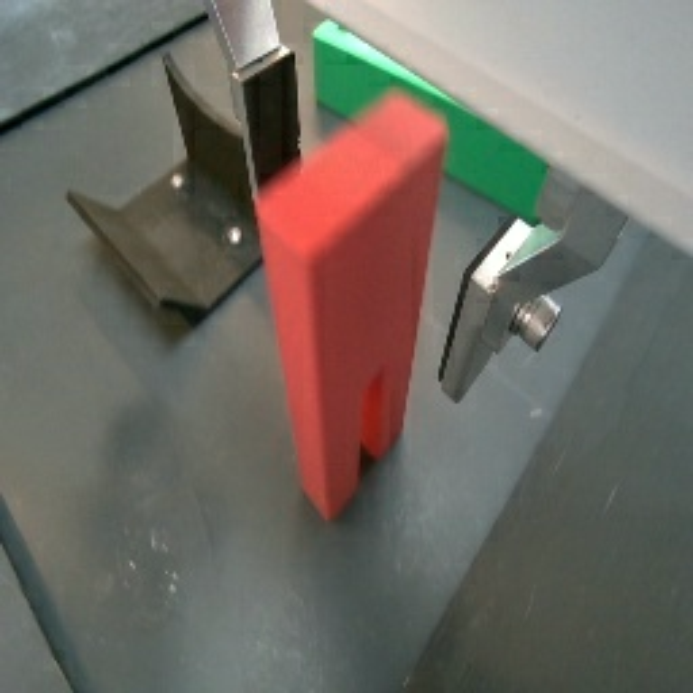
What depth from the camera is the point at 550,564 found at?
183 millimetres

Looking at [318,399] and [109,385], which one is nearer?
[318,399]

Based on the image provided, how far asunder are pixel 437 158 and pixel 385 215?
0.02m

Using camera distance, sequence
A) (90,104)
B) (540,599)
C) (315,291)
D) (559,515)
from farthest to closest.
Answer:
(90,104), (559,515), (540,599), (315,291)

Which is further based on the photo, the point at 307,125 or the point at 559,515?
the point at 307,125

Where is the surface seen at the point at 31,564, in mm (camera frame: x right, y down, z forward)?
(-166, 88, 225)

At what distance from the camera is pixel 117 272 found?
0.32 m

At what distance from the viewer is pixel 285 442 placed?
25.4cm

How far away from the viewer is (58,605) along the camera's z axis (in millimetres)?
216

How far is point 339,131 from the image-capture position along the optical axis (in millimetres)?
397

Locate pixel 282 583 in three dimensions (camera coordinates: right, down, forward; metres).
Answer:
(-0.029, 0.092, 0.218)

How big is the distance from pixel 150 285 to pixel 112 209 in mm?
106

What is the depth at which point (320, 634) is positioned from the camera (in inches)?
8.13

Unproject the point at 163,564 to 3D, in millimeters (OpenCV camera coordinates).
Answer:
(-93, 87, 224)

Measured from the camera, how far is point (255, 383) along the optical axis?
0.27 m

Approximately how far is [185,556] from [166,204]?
0.22 meters

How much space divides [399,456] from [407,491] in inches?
0.65

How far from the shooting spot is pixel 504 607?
0.602 ft

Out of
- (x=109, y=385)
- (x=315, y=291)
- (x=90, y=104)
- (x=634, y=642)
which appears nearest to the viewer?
(x=315, y=291)

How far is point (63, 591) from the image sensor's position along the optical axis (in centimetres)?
21.8

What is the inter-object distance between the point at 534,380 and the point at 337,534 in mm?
145

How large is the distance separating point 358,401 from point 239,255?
16.9 cm

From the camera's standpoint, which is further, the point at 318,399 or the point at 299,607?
the point at 299,607
